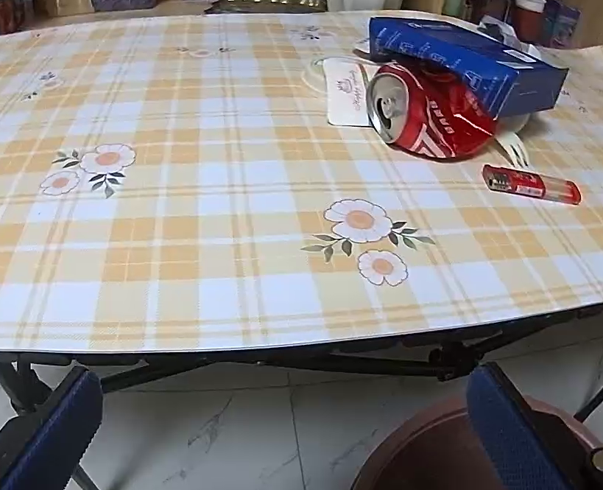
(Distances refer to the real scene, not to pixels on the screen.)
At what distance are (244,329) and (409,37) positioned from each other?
10.72 inches

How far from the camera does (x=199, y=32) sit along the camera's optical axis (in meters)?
0.516

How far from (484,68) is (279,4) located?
616 millimetres

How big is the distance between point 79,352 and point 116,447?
1.731 feet

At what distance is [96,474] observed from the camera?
558 millimetres

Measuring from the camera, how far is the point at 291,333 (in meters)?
0.198

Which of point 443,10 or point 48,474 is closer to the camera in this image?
point 48,474

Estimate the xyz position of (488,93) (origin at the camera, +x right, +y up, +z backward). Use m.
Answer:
(0.137, 0.109, -0.297)

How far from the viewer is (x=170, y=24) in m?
0.537

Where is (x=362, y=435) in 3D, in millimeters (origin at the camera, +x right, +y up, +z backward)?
(98, -299, -667)

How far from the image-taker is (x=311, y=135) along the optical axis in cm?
33.2

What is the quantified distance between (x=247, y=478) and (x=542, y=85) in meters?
0.609

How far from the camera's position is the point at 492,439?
0.094 metres

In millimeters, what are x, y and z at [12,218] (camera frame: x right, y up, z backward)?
(-174, 15, -233)

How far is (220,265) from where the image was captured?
22.5cm

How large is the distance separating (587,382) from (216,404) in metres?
0.722

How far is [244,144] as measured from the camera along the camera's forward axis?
1.028 feet

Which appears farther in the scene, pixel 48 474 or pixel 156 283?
pixel 156 283

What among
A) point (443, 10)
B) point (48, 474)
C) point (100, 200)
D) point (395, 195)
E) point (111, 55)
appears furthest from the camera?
point (443, 10)

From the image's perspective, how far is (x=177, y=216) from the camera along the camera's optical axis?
250mm

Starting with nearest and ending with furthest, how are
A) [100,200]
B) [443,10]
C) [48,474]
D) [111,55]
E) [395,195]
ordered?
[48,474] → [100,200] → [395,195] → [111,55] → [443,10]

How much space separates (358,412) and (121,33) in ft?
2.168

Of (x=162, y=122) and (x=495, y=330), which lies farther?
(x=162, y=122)
